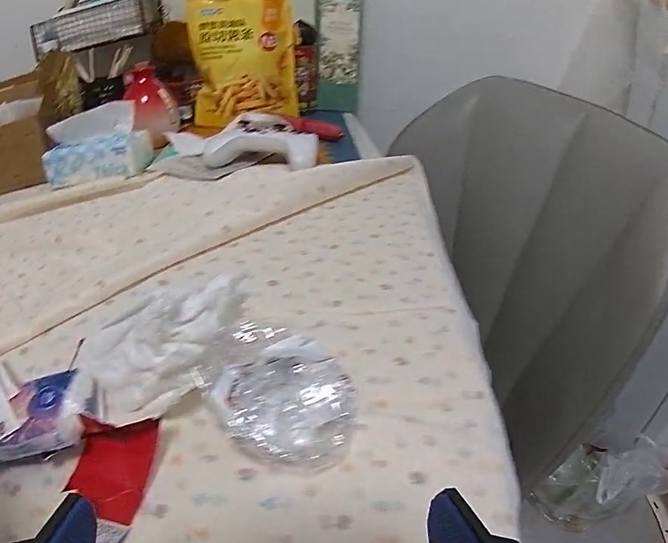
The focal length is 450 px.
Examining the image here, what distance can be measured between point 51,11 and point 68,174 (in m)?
0.639

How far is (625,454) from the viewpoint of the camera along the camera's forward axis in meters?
0.806

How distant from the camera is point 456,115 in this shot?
661 mm

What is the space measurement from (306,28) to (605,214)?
2.124 ft

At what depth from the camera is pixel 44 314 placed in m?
0.298

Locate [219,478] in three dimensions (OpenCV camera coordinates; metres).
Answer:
(-0.057, 0.104, 0.206)

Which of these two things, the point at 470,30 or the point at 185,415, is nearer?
the point at 185,415

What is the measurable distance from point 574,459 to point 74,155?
1.126 metres

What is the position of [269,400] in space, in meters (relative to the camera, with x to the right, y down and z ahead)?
(-0.032, 0.065, 0.222)

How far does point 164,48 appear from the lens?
84.5 centimetres

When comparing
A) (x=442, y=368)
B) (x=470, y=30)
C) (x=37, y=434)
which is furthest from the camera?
(x=470, y=30)

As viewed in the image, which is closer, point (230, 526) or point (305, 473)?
point (230, 526)

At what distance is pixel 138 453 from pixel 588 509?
104.5 cm

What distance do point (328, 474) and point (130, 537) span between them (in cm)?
10.5

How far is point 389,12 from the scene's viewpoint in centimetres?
90.3

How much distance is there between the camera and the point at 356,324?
32.1cm

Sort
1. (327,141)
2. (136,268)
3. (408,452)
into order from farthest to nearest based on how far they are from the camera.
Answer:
(327,141)
(136,268)
(408,452)

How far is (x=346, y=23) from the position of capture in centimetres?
85.6

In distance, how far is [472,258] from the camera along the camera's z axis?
66.9 centimetres

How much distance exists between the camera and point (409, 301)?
1.150 ft

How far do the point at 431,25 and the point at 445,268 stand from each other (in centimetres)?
77.7

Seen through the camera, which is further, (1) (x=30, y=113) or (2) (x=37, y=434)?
(1) (x=30, y=113)

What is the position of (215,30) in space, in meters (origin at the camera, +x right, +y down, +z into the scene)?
(-0.190, -0.451, 0.725)
